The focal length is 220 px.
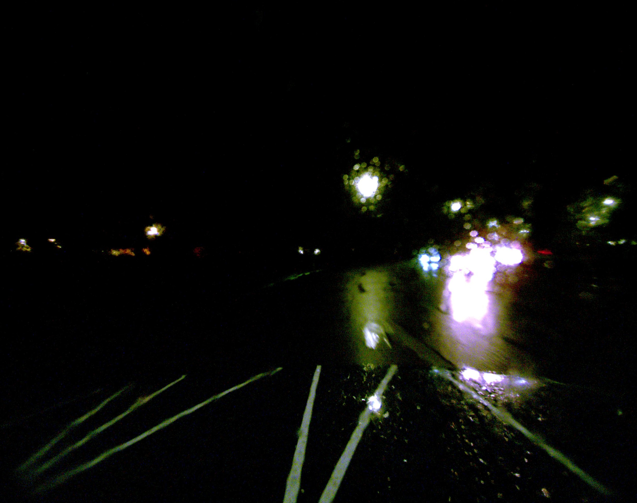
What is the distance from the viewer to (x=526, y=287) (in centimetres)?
942

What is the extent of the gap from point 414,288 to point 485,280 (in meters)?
4.62

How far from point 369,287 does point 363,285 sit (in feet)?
2.37

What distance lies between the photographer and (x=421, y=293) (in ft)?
28.4

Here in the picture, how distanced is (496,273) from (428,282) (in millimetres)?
7390

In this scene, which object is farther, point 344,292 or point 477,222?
point 477,222

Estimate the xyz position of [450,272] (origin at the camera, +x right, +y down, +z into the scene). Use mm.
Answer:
(9801, 1359, 16797)

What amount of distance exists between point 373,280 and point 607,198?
61.4 feet

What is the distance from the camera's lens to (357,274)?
16.7 meters

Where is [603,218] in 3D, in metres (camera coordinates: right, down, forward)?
(20.58, -2.55, 16.24)

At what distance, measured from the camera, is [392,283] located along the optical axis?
1180 centimetres

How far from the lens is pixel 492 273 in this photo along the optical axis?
1558cm

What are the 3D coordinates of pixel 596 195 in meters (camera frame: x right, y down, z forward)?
(20.32, -4.29, 16.41)

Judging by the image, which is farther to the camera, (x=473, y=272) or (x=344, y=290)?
(x=473, y=272)

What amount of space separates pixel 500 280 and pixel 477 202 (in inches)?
474

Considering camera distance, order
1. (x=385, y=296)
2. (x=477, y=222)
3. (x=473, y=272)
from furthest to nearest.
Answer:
(x=477, y=222) > (x=473, y=272) > (x=385, y=296)

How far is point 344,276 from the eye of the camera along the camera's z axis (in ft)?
51.4

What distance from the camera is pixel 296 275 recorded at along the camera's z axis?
15.3m

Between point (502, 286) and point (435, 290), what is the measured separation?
3266 millimetres

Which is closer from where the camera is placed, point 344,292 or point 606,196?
point 344,292

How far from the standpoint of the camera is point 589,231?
664 inches

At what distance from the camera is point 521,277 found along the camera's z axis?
1273 centimetres

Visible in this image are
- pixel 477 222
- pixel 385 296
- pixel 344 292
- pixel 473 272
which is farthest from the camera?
pixel 477 222
